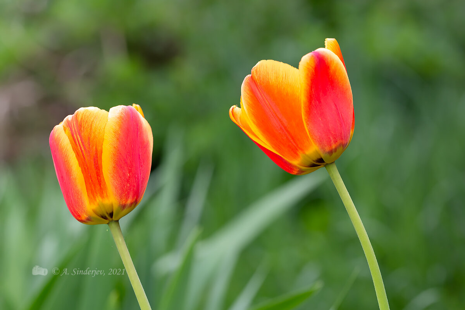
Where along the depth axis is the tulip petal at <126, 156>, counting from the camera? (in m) 0.321 m.
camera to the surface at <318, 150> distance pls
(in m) 0.329 m.
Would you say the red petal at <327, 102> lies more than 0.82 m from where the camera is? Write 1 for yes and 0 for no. 0
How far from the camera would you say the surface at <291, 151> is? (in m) 0.336 m.
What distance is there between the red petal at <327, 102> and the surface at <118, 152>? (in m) 0.106 m.
